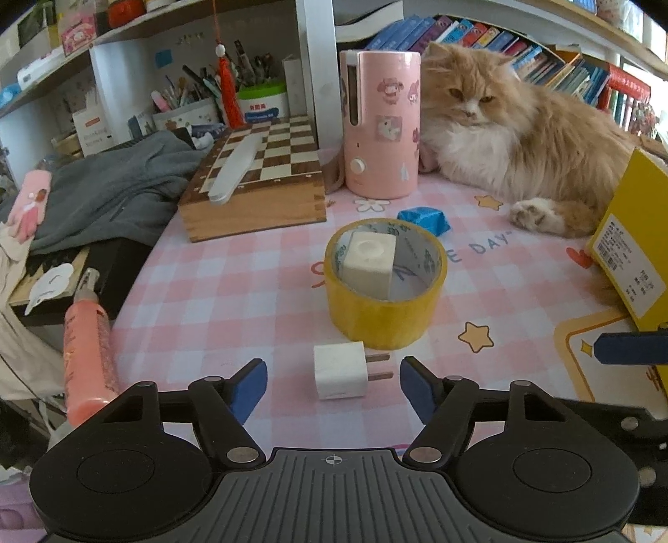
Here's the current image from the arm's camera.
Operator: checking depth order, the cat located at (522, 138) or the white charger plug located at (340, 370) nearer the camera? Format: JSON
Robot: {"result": "white charger plug"}
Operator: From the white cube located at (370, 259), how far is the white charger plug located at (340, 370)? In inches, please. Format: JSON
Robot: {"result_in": 2.6}
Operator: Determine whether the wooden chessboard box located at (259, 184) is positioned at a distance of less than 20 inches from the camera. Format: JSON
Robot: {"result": true}
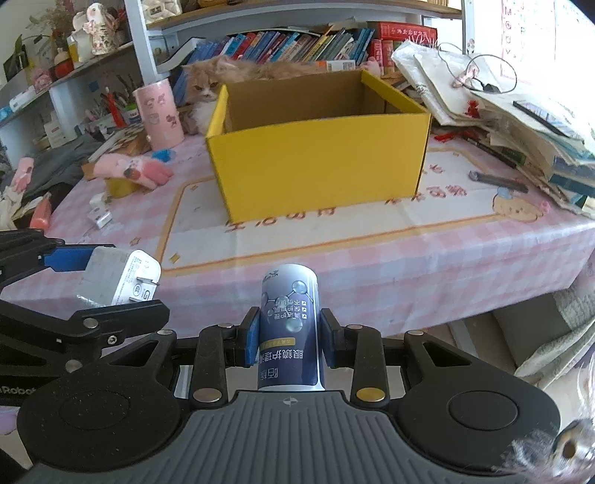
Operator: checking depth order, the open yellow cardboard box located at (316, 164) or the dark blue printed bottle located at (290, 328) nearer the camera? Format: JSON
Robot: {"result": "dark blue printed bottle"}
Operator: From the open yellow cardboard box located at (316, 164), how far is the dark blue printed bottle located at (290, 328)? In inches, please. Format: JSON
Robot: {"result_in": 8.2}
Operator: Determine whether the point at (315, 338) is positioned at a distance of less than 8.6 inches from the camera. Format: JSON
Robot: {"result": true}
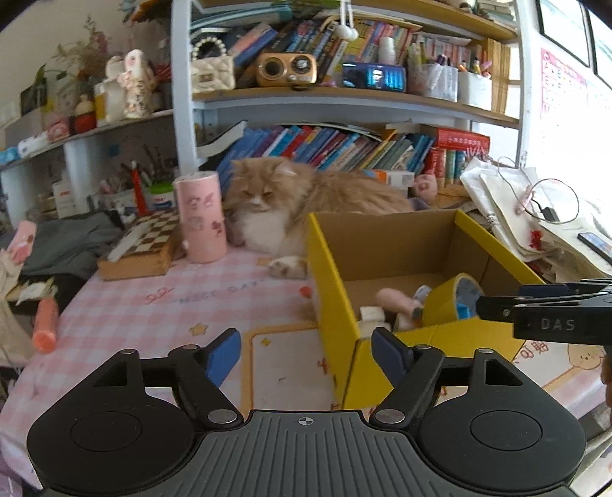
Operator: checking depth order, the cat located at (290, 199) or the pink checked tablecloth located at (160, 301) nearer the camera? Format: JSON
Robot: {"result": "pink checked tablecloth"}
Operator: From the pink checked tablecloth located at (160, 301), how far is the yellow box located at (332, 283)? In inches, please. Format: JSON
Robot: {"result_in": 12.0}
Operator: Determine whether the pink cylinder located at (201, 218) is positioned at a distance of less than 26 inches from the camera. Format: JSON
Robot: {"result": true}
